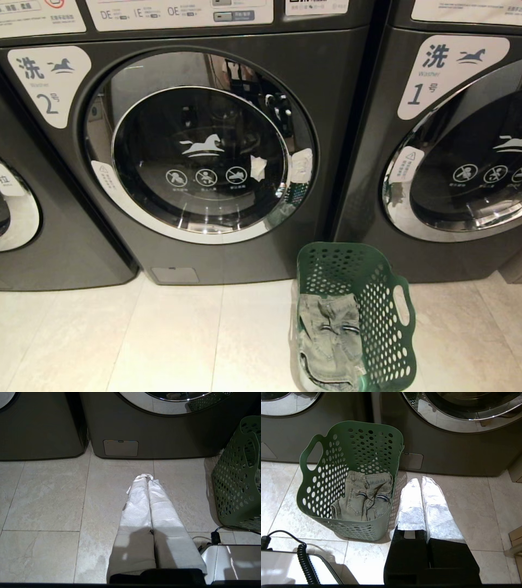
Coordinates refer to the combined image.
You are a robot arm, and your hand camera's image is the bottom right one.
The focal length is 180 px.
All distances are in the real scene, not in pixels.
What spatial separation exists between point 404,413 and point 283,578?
1.972ft

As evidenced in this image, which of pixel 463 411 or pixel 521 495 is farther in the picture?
pixel 521 495

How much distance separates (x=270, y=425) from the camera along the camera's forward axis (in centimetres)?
72.8

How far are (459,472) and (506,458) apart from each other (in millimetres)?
214

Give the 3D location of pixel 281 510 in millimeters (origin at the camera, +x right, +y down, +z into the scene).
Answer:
(-488, 89, 823)

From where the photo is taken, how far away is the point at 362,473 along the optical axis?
85.7 cm

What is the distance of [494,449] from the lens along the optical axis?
2.330 ft

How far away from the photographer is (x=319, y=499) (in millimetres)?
630

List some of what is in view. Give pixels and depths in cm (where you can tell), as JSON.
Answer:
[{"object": "basket", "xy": [321, 482], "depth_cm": 62.7}, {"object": "coiled black cable", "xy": [304, 561]}]

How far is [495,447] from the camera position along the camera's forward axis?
2.300 feet

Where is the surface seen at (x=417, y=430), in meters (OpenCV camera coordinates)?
(0.097, -0.227, 0.658)

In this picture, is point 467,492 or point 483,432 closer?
point 483,432

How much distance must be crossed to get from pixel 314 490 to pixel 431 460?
0.502 m

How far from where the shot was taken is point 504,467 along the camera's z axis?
80.6 cm

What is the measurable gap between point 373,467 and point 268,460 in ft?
1.756

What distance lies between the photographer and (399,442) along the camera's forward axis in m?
0.649

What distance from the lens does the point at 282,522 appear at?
2.601ft
